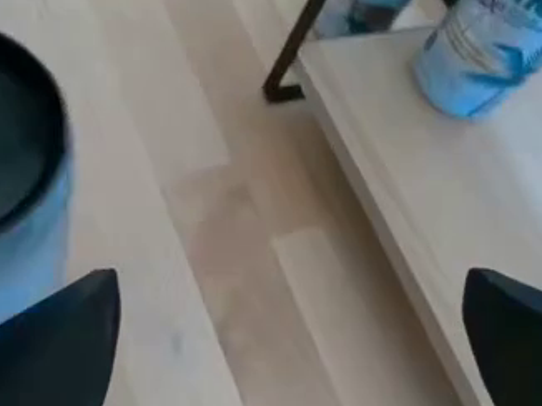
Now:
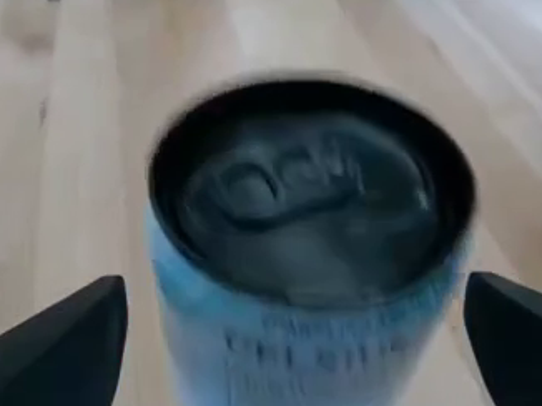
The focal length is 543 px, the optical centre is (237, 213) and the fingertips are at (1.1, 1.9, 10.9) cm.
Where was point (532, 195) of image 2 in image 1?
[250, 66]
